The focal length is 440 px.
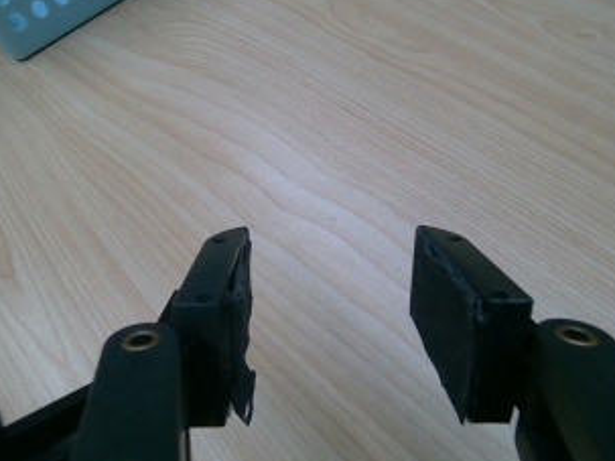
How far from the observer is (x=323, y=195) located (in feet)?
0.656

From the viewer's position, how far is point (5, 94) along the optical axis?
0.253 m

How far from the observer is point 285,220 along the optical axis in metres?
0.194

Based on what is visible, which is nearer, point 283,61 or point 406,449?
point 406,449

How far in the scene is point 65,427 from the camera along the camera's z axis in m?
0.063

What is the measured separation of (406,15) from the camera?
0.264m

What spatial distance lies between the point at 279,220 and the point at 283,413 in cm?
8.0

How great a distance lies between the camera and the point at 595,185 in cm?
19.4

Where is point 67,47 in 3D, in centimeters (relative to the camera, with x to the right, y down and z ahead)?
(-15.1, -11.5, 27.2)

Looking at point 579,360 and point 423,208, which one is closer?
point 579,360

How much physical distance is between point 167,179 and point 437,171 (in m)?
0.127

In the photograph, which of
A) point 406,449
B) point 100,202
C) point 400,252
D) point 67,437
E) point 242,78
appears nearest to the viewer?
point 67,437

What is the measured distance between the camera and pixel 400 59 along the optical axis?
9.61 inches

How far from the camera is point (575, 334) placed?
70mm

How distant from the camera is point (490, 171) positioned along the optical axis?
201 millimetres

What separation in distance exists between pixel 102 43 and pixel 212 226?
0.534 feet

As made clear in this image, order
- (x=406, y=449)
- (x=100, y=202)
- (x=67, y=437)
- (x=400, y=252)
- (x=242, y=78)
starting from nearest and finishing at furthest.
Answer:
1. (x=67, y=437)
2. (x=406, y=449)
3. (x=400, y=252)
4. (x=100, y=202)
5. (x=242, y=78)

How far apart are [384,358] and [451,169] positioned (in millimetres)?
93

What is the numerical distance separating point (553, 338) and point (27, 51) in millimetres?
313

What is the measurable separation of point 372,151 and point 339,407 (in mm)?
117

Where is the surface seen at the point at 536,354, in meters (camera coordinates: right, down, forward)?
(0.035, 0.019, 0.068)

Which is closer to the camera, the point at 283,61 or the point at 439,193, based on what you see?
the point at 439,193

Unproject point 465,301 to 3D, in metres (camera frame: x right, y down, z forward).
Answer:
(0.026, 0.012, 0.074)
